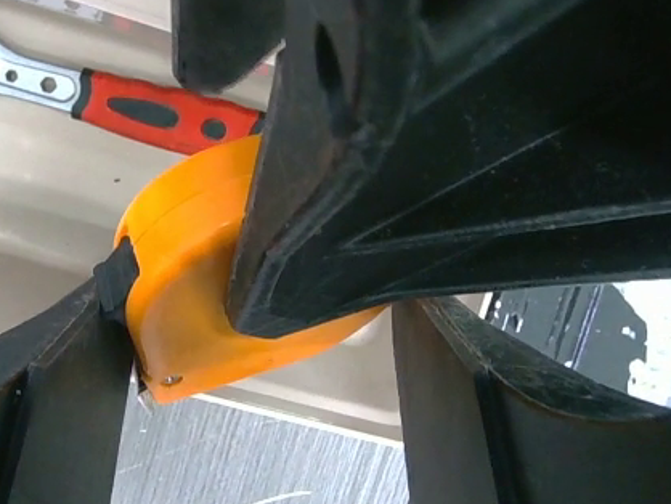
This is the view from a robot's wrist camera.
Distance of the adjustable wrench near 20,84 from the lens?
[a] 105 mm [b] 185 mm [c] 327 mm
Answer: [c]
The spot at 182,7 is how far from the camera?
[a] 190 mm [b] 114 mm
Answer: [b]
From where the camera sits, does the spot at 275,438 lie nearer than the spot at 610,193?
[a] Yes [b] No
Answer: [b]
